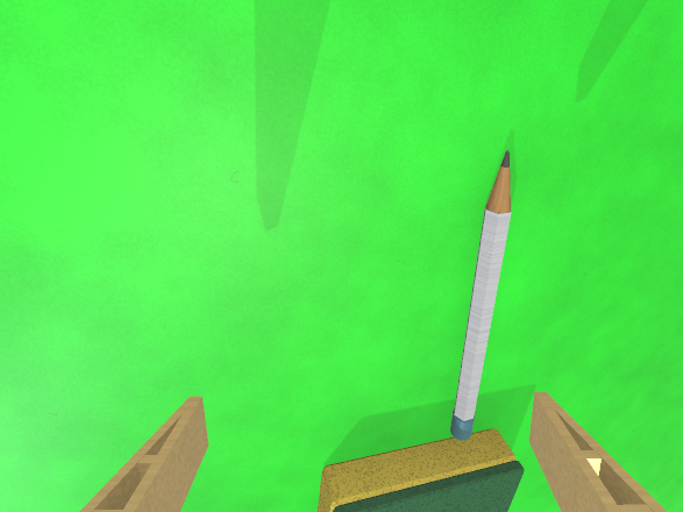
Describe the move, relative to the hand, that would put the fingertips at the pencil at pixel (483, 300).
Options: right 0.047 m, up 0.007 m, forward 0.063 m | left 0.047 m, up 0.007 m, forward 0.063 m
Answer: right 0.047 m, up 0.007 m, forward 0.063 m
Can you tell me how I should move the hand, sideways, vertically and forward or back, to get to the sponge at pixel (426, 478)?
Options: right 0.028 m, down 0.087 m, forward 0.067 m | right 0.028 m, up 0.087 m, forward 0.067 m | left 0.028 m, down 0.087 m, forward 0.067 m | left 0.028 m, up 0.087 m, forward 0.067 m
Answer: right 0.028 m, down 0.087 m, forward 0.067 m
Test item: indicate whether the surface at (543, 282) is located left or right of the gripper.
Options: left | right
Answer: right
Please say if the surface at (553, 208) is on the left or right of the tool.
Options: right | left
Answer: right
